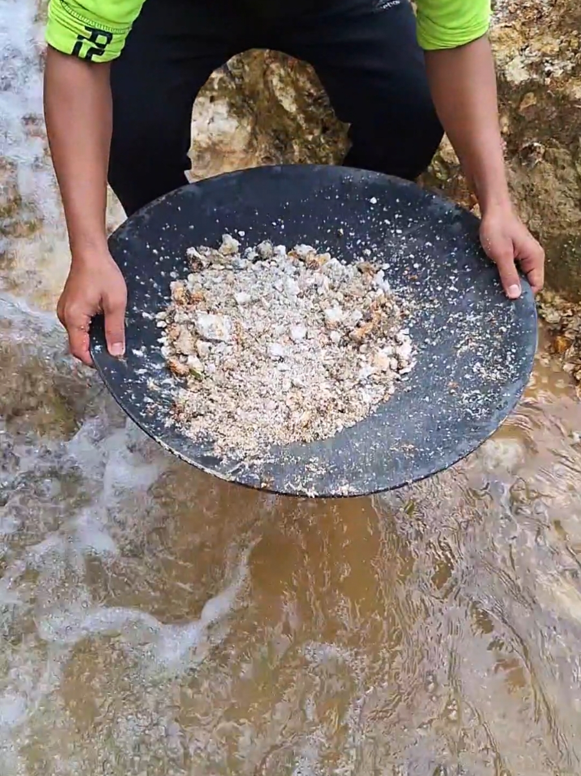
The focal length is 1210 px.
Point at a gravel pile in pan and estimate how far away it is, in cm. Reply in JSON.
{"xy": [280, 346], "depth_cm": 134.4}
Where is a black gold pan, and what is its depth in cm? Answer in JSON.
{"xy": [339, 224], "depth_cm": 141.1}
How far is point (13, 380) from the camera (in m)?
1.677
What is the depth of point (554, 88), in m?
1.677
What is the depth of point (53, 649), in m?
1.486
